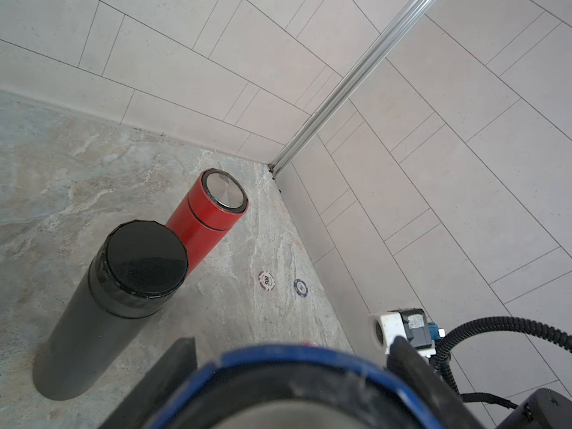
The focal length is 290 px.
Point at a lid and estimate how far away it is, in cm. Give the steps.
Location: (146, 256)
Opposite edges: (121, 225), (173, 290)
Size in the image = sqrt((173 - 121)^2 + (290 - 225)^2) = 83 px
Actual size ≈ 6.0 cm
Depth = focal length * actual size / size in the image = 290 * 6.0 / 83 = 21.0 cm
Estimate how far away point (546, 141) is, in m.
0.505
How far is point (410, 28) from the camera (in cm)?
69.7
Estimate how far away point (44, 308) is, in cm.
33.4
